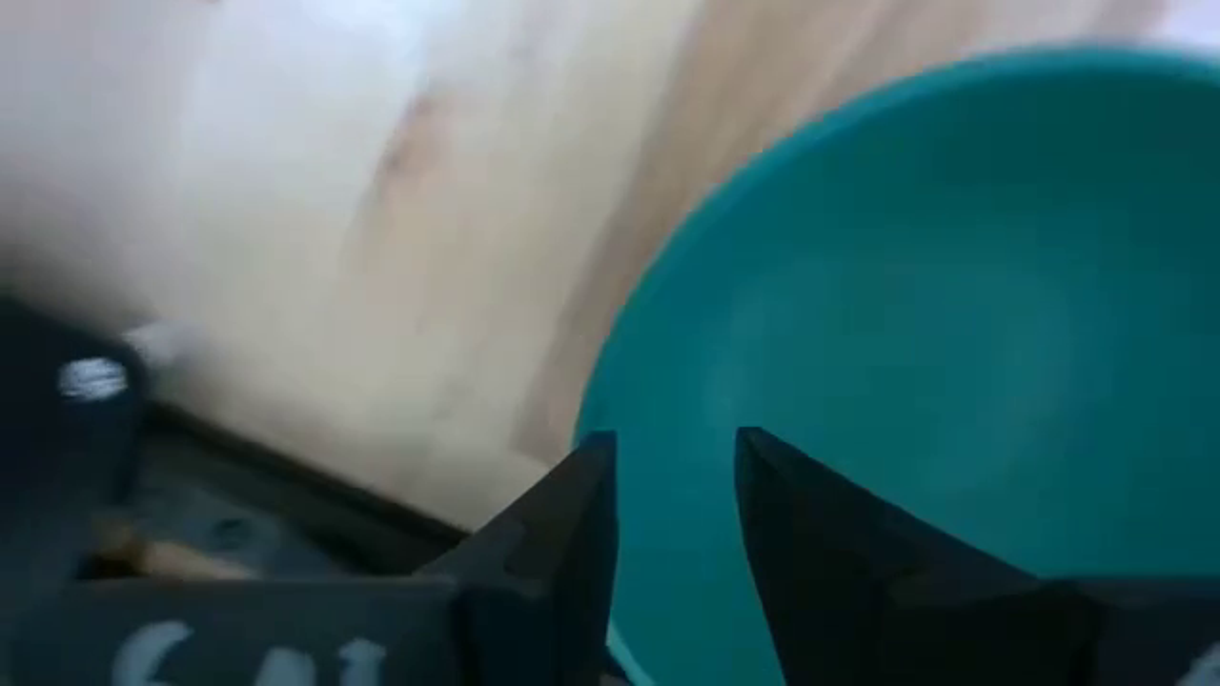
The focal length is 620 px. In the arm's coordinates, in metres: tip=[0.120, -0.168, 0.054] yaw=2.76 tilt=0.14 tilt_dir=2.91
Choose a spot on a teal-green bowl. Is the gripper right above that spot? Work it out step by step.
Teal-green bowl: at (929, 298)
Going straight down, the gripper lands at: (619, 342)
Offset right in the image: about 0.071 m
Offset up in the image: about 0.018 m
Image right, in the arm's axes = (cos(yaw), sin(yaw)) = (cos(2.76), sin(2.76)) = (-0.928, 0.372)
Image up, in the arm's axes = (-sin(yaw), cos(yaw)) = (-0.372, -0.928)
Move = offset right * image right + offset up * image up = 0.071 * (-0.928, 0.372) + 0.018 * (-0.372, -0.928) = (-0.073, 0.010) m
Target = tip + move = (0.120, -0.168) + (-0.073, 0.010) = (0.047, -0.158) m
Distance to move = sqrt((-0.073)^2 + 0.010^2) = 0.074 m
Lined up (within 0.02 m)? 0.074 >= 0.02, so no
